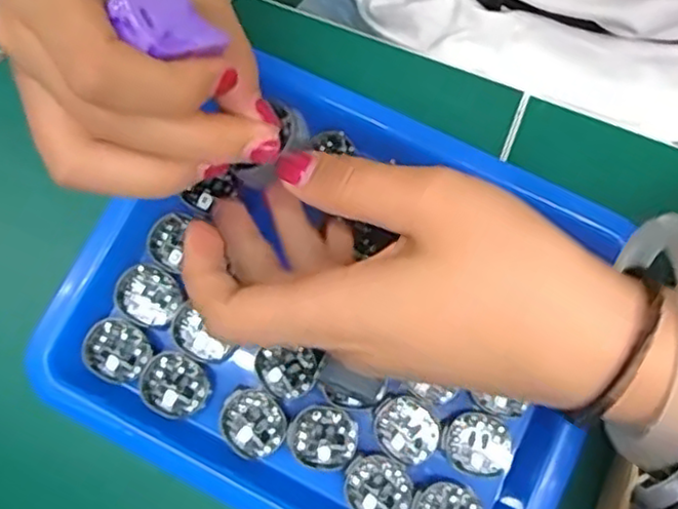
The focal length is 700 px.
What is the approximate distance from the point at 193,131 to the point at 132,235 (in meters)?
0.121

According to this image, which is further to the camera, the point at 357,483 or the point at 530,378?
the point at 357,483

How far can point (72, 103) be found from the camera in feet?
0.629

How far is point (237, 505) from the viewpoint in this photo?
298 mm

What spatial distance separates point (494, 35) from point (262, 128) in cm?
18.9

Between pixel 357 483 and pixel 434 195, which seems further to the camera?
pixel 357 483

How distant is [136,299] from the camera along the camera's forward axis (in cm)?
30.6

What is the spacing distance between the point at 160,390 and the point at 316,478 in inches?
2.94

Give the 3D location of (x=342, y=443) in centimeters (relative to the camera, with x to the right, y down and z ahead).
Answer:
(0.1, 7.8, 29.4)

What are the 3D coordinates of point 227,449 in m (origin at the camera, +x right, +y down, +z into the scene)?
(-0.047, 0.081, 0.297)

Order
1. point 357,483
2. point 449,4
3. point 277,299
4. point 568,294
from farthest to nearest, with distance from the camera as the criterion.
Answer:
1. point 449,4
2. point 357,483
3. point 277,299
4. point 568,294

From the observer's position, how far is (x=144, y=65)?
0.576ft

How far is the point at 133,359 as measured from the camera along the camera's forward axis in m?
0.303

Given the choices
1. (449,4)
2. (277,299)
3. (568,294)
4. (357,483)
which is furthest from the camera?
(449,4)

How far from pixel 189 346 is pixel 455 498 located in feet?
0.418

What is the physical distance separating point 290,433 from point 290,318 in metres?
0.112

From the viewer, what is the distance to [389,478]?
291mm

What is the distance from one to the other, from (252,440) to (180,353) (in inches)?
1.89

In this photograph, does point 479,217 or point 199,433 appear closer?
point 479,217

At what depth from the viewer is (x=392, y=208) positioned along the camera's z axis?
19.2cm

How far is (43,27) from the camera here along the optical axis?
0.180 meters

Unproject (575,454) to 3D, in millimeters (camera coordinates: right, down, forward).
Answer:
(93, 78, 277)

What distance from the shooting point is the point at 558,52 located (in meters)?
0.339
